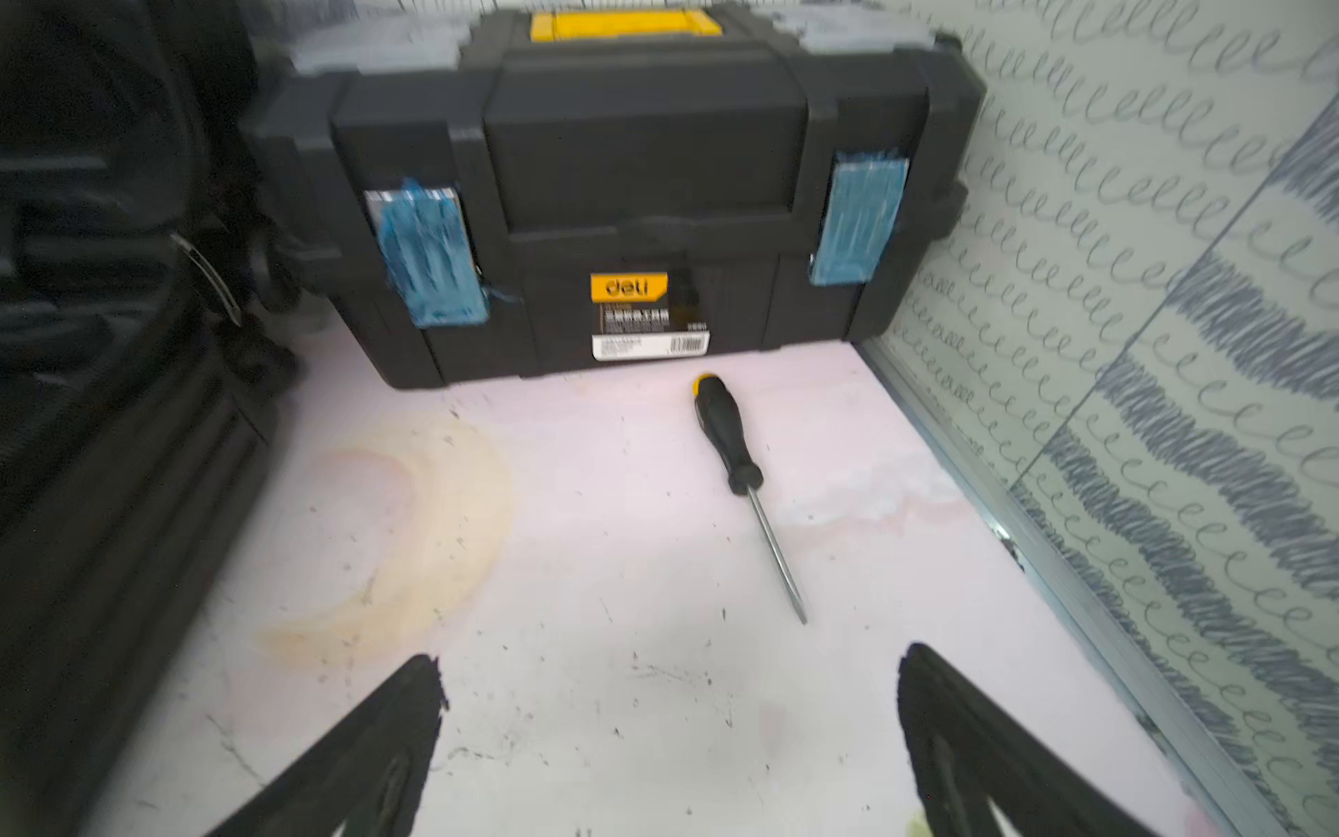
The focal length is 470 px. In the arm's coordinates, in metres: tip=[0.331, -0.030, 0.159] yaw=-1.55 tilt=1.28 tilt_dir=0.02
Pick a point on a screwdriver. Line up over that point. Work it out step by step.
Screwdriver: pixel (720, 427)
Spot straight below the gripper: (662, 813)
Error right in the image ≈ 0.035 m
Error up in the image ≈ 0.177 m
Image right, in the arm's axes = (cos(yaw), sin(yaw)) = (cos(-1.55), sin(-1.55)) = (0.021, -1.000)
Image up, in the arm's axes = (-sin(yaw), cos(yaw)) = (1.000, 0.021)
Move = error right × image right + error up × image up = 0.035 × (0.021, -1.000) + 0.177 × (1.000, 0.021) = (0.178, -0.031) m
Target = tip + move = (0.331, -0.030) + (0.178, -0.031) = (0.509, -0.061) m
Distance to move = √(0.178² + (-0.031)²) = 0.181 m
Already lined up (within 0.02 m)? 0.181 ≥ 0.02, so no
